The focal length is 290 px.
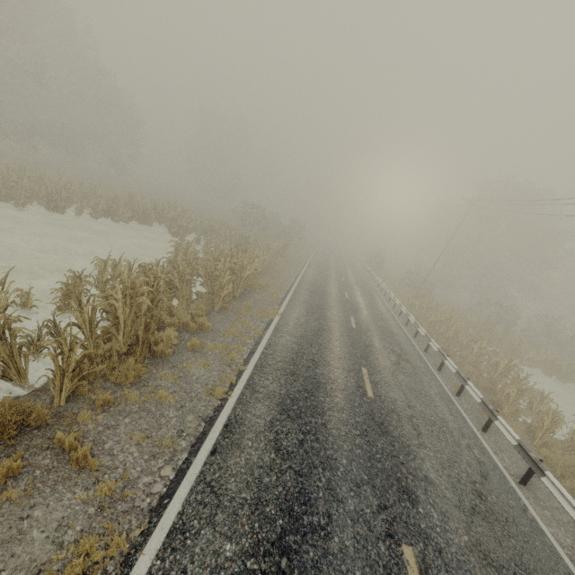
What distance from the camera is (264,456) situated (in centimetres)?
538

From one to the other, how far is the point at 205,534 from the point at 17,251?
14.0m

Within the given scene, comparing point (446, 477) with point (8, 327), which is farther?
point (446, 477)

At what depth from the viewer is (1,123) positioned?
2591cm

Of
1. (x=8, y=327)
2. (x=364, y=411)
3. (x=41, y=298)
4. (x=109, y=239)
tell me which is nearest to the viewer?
(x=8, y=327)

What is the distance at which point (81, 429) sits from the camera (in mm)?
4621

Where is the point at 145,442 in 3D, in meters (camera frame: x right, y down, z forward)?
(-2.51, 2.75, 5.10)

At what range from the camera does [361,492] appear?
5.29m

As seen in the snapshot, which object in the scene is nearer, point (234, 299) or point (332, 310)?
point (234, 299)

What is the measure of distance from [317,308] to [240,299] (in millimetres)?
4279

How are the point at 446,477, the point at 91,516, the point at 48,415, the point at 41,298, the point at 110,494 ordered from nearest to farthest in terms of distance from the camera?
the point at 91,516 → the point at 110,494 → the point at 48,415 → the point at 446,477 → the point at 41,298

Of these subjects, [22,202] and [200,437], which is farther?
[22,202]

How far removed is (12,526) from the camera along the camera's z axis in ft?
11.4

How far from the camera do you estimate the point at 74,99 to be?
106ft

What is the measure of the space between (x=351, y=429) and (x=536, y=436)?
7839 millimetres

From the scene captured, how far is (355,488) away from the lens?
17.5 feet

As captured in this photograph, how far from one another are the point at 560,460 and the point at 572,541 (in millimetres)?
3688

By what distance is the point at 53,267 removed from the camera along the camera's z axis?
11859 mm

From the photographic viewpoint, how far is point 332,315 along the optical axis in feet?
48.9

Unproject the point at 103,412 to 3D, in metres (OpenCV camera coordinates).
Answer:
(-3.43, 2.34, 5.37)
